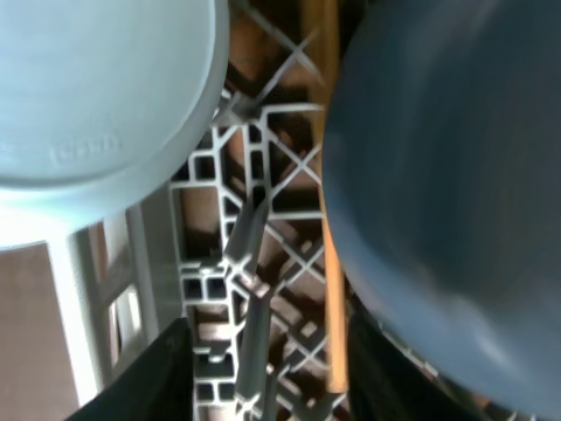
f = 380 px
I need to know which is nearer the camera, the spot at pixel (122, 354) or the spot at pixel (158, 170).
The spot at pixel (158, 170), it seems.
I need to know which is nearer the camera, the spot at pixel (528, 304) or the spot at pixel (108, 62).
The spot at pixel (108, 62), it seems.
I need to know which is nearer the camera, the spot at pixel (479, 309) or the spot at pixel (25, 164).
The spot at pixel (25, 164), it seems.
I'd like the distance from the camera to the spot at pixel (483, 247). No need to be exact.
The spot at pixel (483, 247) sits about 4 inches away.
